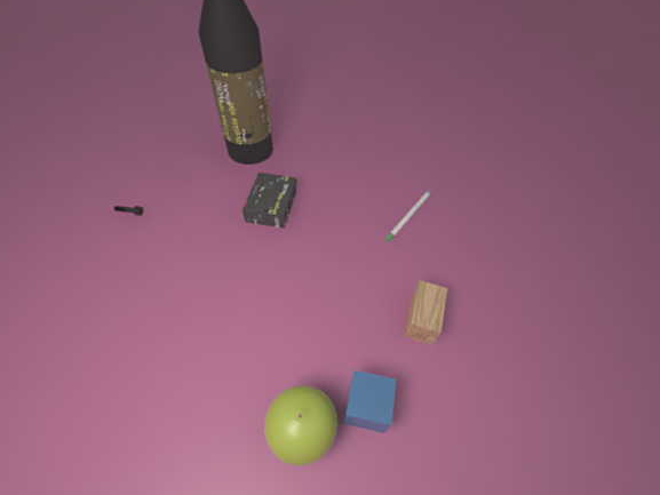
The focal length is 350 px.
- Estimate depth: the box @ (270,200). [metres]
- Around 0.499 meters.
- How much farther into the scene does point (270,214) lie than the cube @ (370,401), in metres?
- About 0.158 meters further away.
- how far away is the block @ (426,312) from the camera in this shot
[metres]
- About 0.391 meters from the camera.
